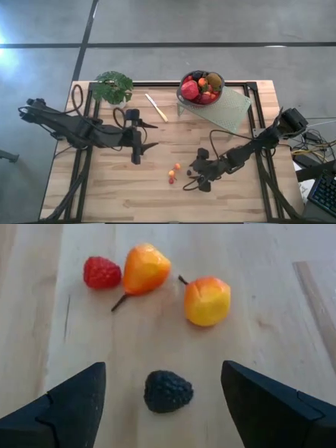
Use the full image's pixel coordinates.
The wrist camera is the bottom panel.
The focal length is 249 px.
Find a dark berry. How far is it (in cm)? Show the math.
Position in the image: (169, 390)
Endpoints: (144, 391), (193, 391)
Apparent size = 193 - 144 = 49 px
Physical size ~ 2.7 cm
Distance = focal length * physical size / apparent size = 249 * 2.7 / 49 = 13.7 cm
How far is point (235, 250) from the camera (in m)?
0.189
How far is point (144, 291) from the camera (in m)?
0.174
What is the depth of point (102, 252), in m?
0.199
